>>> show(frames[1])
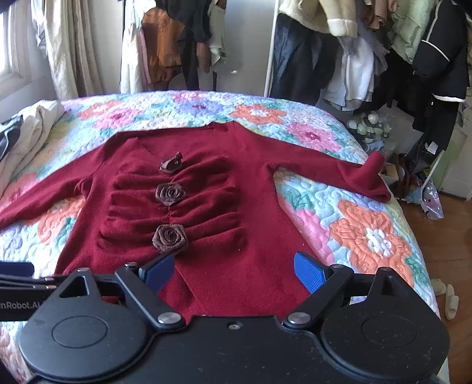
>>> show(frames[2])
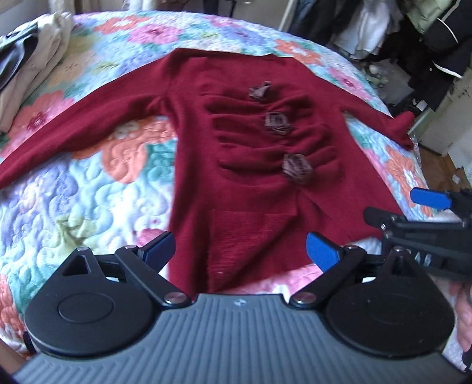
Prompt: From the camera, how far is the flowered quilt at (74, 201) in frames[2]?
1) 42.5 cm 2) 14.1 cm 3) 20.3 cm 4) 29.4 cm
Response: 3)

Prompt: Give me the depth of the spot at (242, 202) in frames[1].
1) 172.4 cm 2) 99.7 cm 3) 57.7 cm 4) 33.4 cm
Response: 4)

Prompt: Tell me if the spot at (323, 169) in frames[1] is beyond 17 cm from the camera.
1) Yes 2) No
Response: 1)

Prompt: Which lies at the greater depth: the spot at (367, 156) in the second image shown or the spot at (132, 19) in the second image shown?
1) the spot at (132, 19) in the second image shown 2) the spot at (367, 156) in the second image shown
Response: 1)

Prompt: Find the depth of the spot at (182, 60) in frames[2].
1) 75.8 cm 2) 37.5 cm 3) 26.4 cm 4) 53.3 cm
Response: 2)

